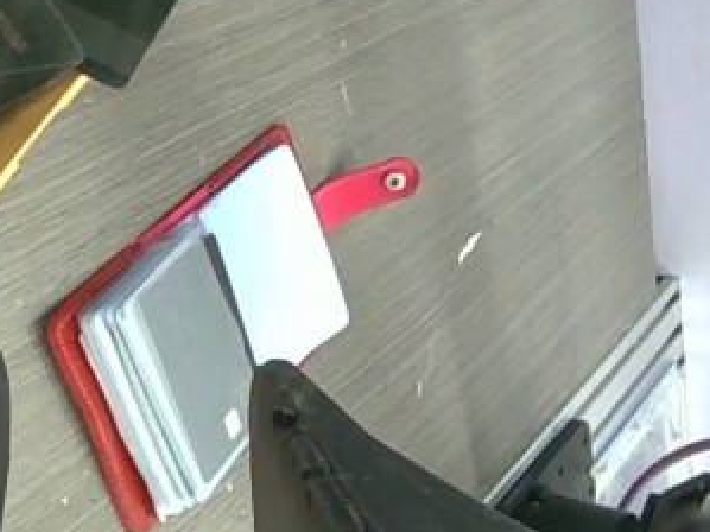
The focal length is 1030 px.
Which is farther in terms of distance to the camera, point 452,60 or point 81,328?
point 452,60

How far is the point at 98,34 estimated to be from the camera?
0.972 ft

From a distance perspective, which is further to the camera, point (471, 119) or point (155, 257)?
point (471, 119)

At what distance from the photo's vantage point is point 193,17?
40.3 cm

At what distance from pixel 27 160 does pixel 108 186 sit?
3.9 centimetres

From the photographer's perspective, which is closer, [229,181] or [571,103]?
[229,181]

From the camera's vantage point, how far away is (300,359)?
0.47 meters

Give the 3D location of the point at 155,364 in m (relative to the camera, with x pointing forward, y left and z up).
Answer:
(0.373, 0.074, -0.036)

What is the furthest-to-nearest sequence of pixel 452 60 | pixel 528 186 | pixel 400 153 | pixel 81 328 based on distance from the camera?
pixel 528 186
pixel 452 60
pixel 400 153
pixel 81 328

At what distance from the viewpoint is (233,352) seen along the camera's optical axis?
16.33 inches

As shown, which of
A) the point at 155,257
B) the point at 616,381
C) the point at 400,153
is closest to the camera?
the point at 155,257

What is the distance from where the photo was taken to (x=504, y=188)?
643 mm

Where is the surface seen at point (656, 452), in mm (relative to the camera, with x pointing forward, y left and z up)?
(895, -235, -149)

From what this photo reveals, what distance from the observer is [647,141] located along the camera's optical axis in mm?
857

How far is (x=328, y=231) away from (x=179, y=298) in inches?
5.00

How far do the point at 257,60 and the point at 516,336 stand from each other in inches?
11.92

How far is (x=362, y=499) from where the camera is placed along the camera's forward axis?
8.9 cm

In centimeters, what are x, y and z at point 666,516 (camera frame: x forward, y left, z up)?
(62.3, -16.8, -13.9)

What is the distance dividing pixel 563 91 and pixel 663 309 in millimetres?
259

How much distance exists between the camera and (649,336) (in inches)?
34.01

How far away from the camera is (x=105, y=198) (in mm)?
372

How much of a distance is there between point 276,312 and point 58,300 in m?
0.11

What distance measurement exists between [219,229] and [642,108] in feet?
1.64
